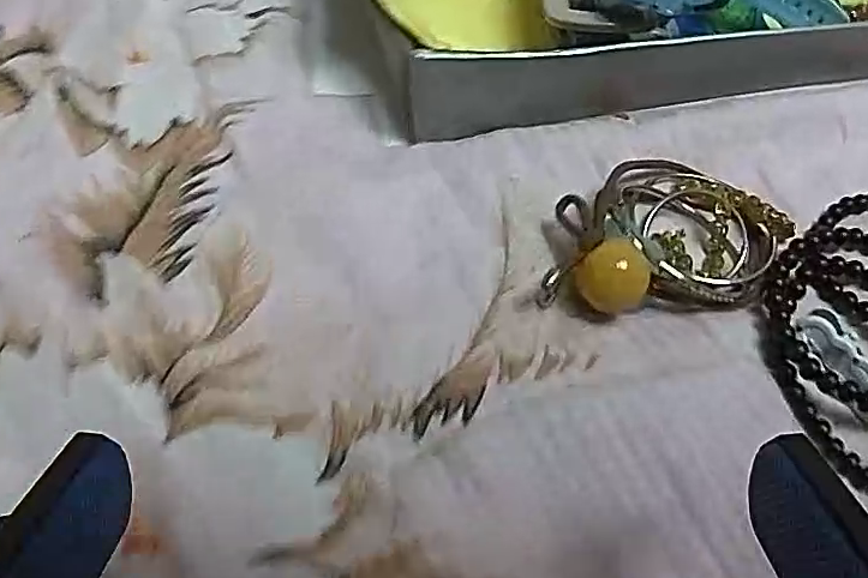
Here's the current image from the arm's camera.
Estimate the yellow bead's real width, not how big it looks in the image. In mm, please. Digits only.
18
